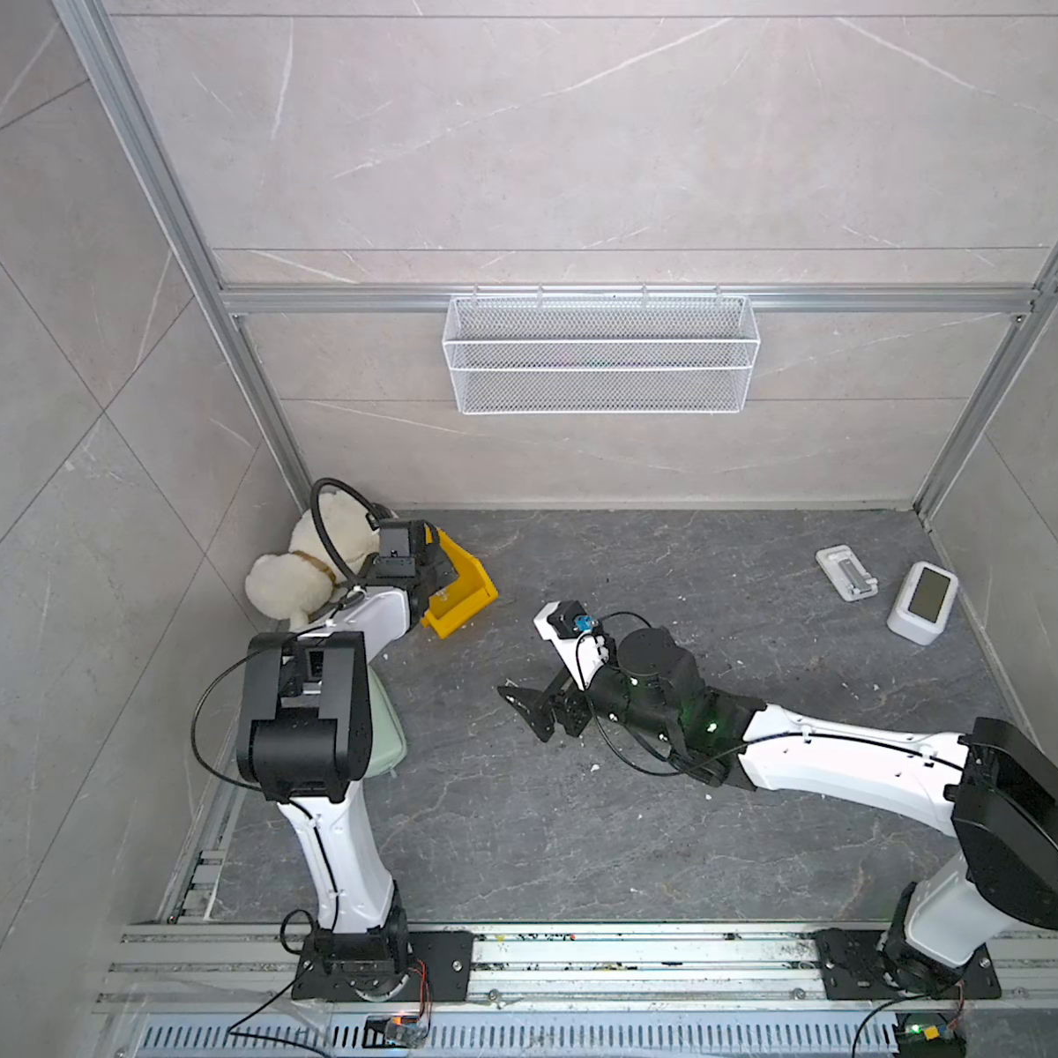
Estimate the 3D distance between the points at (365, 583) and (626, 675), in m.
0.352
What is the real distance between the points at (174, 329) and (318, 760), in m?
0.678
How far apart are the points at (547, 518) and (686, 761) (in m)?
0.697
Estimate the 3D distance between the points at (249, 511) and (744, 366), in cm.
80.7
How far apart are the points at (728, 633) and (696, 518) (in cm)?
26.1
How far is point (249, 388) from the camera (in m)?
1.024
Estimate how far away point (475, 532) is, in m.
1.201
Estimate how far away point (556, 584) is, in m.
1.122
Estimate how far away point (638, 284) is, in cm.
93.1
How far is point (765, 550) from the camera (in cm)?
117.4
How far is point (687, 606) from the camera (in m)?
1.092
